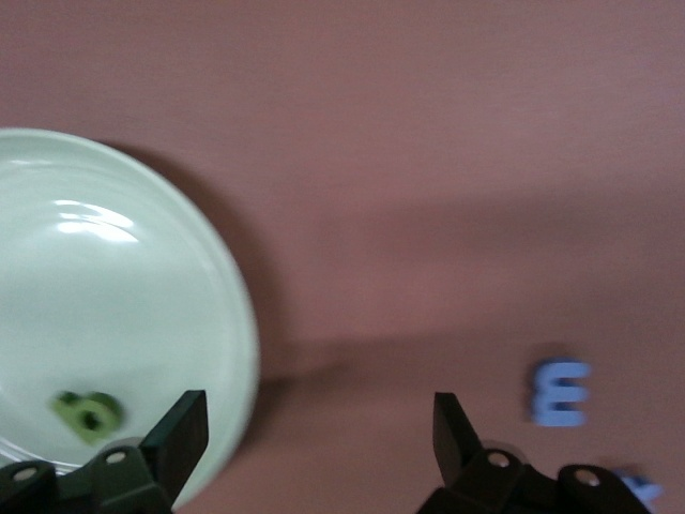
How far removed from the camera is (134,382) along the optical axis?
8.61 inches

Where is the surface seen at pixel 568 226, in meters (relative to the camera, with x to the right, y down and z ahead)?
(0.115, -0.018, 0.213)

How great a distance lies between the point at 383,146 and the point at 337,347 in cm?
10.7

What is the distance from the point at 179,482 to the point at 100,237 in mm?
135

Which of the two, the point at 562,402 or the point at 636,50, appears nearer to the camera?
the point at 636,50

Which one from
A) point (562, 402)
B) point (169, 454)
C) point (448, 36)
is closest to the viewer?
point (169, 454)

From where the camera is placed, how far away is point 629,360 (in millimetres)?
225

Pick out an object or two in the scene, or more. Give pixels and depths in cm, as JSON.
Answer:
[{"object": "green letter", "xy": [88, 413], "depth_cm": 21.9}]

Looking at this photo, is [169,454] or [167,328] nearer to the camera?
[169,454]

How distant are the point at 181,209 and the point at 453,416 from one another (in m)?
0.15

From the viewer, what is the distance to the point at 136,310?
21.3 cm

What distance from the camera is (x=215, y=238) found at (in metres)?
0.20

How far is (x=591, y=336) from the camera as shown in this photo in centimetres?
22.2

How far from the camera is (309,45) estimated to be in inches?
7.79

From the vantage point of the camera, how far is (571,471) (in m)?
0.10

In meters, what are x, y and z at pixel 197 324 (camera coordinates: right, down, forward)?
(-0.077, 0.033, 0.216)

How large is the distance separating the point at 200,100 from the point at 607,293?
0.23 metres

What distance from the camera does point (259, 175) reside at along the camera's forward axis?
0.680 feet
